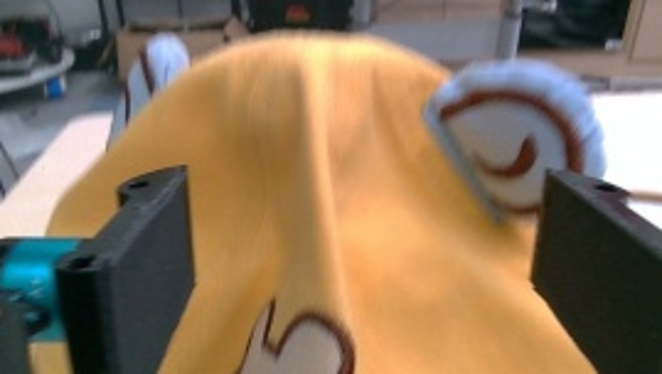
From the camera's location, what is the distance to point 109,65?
9.368 ft

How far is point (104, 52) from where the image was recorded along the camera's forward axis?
2839 mm

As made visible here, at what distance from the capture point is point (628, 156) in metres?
0.385

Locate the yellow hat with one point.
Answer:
(345, 252)

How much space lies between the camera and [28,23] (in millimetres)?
2708

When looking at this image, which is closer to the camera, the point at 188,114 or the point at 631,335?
the point at 631,335

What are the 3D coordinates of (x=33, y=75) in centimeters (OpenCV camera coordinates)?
(-138.1, -51.9, 240.8)

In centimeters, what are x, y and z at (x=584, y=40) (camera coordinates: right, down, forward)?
(129.4, -75.1, 275.5)

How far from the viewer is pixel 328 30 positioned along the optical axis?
2759 millimetres

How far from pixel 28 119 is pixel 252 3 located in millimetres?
1217

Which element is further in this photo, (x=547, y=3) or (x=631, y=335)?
(x=547, y=3)

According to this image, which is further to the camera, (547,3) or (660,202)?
(547,3)

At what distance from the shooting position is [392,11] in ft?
8.483

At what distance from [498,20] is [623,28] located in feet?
3.834

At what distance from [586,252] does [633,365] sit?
18 millimetres

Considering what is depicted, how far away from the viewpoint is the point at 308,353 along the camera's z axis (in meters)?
0.095

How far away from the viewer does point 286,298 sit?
103mm
